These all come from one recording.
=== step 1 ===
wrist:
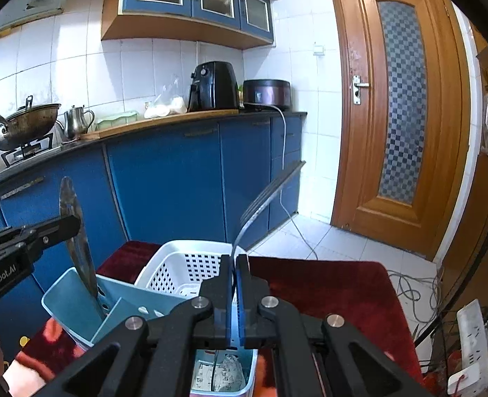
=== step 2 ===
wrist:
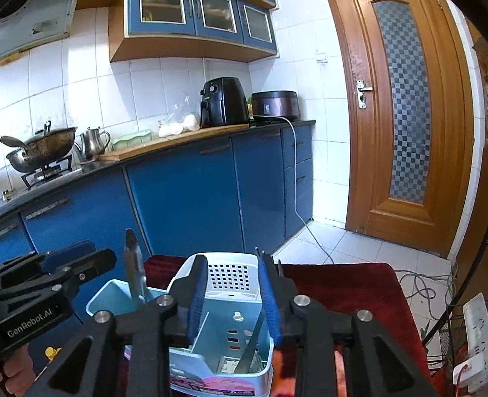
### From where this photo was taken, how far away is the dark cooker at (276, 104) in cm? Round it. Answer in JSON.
{"value_cm": 124}

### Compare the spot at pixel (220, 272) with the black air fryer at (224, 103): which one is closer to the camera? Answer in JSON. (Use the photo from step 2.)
{"value": "spot at pixel (220, 272)"}

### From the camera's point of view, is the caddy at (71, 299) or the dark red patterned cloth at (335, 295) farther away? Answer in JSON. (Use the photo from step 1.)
{"value": "dark red patterned cloth"}

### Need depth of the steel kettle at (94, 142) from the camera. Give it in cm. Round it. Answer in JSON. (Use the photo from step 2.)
{"value_cm": 79}

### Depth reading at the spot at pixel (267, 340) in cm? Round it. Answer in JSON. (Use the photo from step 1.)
{"value_cm": 6}

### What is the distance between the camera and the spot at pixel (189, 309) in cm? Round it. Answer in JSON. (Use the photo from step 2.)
{"value_cm": 7}

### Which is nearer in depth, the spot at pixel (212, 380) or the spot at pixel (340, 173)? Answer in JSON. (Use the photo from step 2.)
{"value": "spot at pixel (212, 380)"}

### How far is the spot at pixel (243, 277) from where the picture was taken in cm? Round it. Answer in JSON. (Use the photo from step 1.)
{"value_cm": 10}

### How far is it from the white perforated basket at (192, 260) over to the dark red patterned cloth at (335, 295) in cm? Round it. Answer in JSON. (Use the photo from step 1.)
{"value_cm": 23}

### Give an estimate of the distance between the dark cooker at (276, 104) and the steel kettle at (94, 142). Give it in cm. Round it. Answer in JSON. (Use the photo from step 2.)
{"value_cm": 106}

